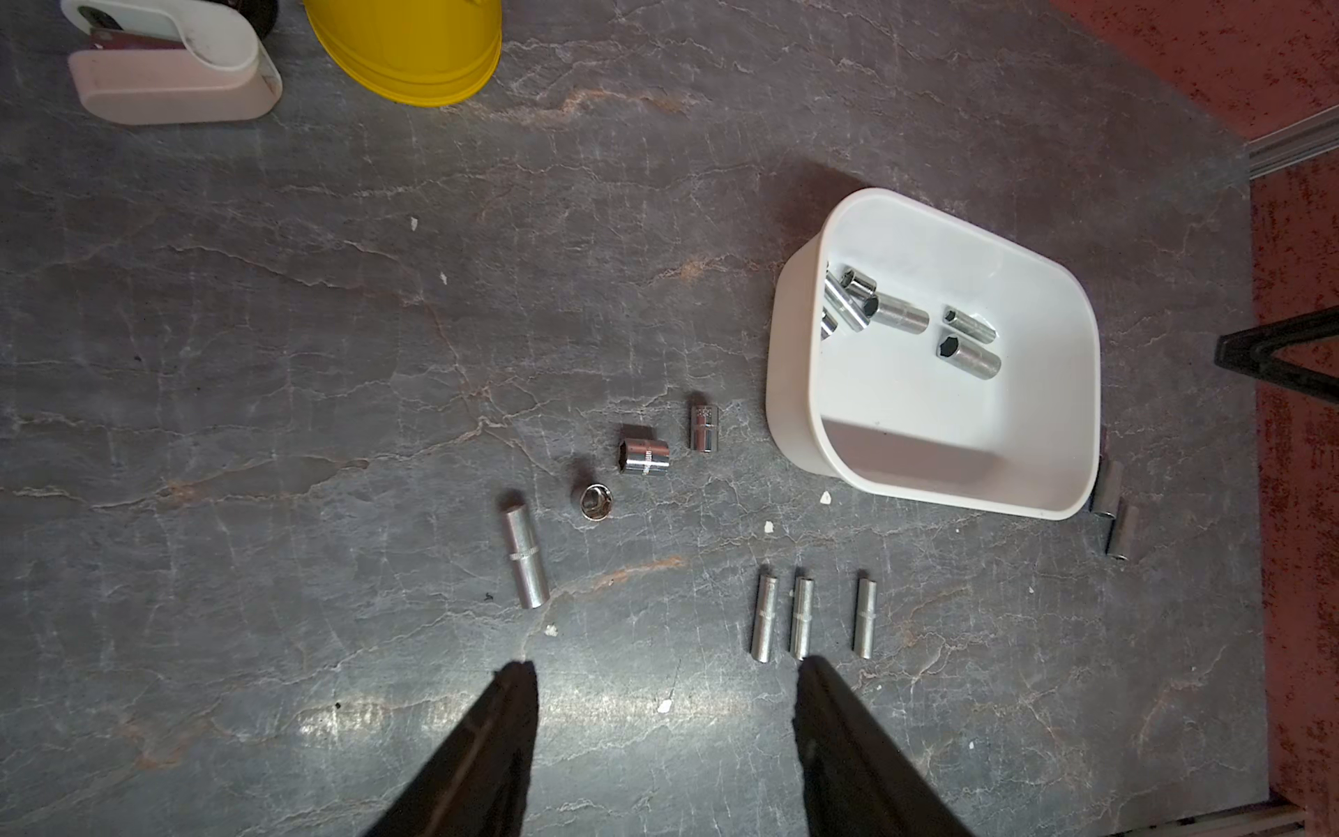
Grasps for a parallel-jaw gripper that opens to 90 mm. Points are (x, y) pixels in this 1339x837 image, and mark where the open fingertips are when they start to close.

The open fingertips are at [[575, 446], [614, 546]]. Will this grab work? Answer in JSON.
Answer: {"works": true}

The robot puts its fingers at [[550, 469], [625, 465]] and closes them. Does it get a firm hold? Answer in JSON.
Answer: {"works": false, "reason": "slips"}

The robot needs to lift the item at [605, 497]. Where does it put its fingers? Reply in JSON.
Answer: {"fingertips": [[559, 497], [622, 500]]}

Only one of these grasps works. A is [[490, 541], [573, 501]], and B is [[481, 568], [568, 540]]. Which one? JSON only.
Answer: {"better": "B", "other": "blocked"}

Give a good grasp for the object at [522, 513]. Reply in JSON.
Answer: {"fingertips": [[489, 568], [561, 545]]}

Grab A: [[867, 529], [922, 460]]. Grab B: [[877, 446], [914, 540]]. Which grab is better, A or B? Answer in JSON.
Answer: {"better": "A", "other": "off_balance"}

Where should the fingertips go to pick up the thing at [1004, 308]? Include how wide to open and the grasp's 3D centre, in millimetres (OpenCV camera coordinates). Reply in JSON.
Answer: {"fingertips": [[939, 543], [940, 456]], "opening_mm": 52, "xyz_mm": [179, 51, 306]}

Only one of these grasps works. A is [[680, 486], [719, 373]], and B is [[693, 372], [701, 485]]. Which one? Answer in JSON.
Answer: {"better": "B", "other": "blocked"}

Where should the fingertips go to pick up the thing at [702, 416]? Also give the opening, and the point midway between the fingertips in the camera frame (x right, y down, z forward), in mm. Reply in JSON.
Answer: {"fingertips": [[693, 393], [705, 465]], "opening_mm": 42, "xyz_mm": [21, 8, 288]}

